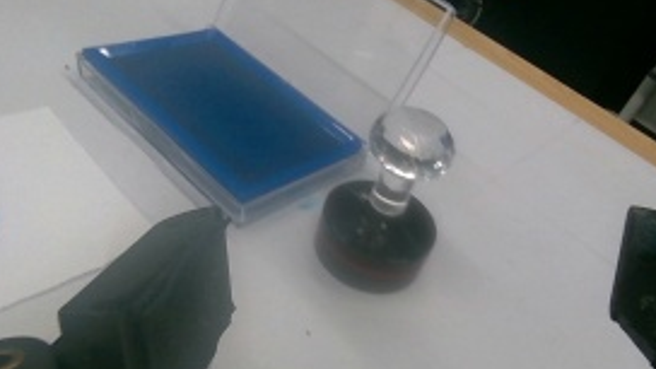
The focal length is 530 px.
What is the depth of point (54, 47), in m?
0.291
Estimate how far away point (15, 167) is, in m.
0.223
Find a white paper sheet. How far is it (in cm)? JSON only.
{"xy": [66, 223], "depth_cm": 21.0}
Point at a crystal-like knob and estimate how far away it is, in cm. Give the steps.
Pixel: (411, 138)
Edge pixels: (374, 127), (422, 178)
Size in pixels = sqrt((422 - 374)^2 + (178 - 127)^2) = 70 px
Real size: about 2.8 cm
Depth = focal length * real size / size in pixels = 530 * 2.8 / 70 = 21.2 cm
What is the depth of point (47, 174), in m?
0.225
